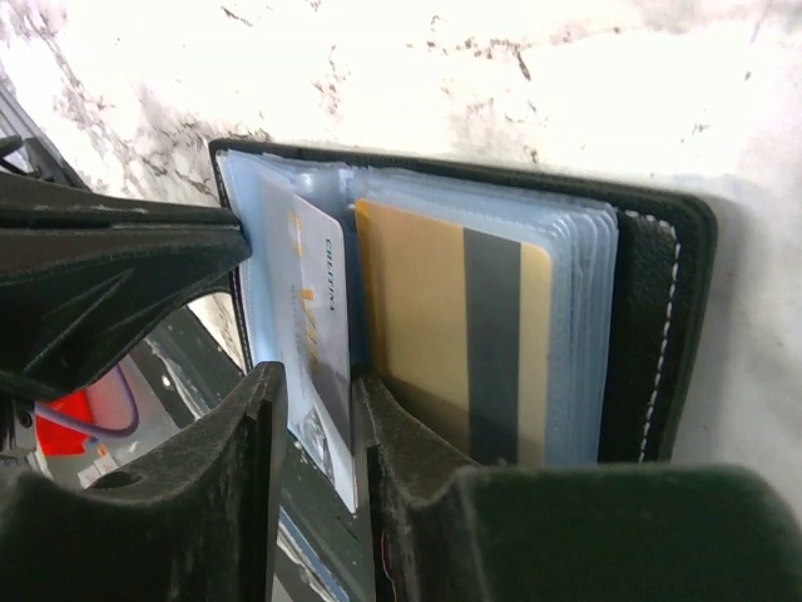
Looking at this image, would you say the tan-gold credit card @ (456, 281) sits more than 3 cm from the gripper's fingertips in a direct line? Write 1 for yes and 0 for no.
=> 1
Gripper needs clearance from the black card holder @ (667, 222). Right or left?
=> left
